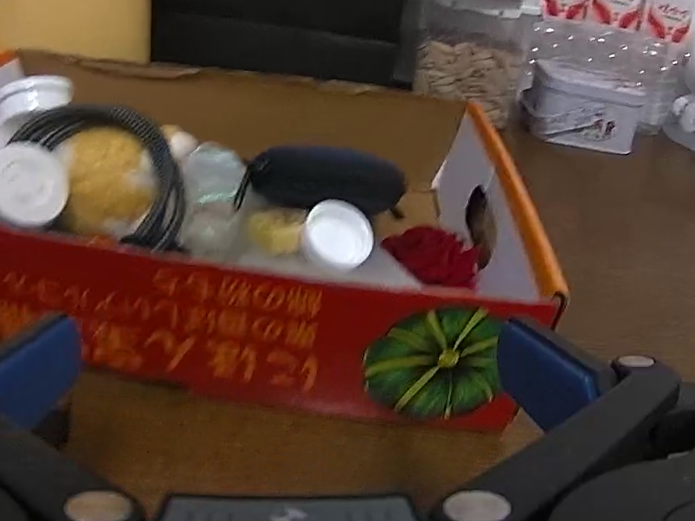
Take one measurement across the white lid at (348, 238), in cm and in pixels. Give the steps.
True span ≈ 3.0 cm
Edge pixels: (305, 224), (373, 247)
Span in the image = √((373 - 305)² + (247 - 224)²) = 72 px
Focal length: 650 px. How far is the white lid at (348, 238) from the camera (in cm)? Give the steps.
Depth = focal length × true span / span in the image = 650 × 3.0 / 72 = 27.1 cm
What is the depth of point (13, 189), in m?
0.263
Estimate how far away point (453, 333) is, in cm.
21.7
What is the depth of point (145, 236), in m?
0.280
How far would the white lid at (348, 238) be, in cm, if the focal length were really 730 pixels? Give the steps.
Depth = focal length × true span / span in the image = 730 × 3.0 / 72 = 30.4 cm
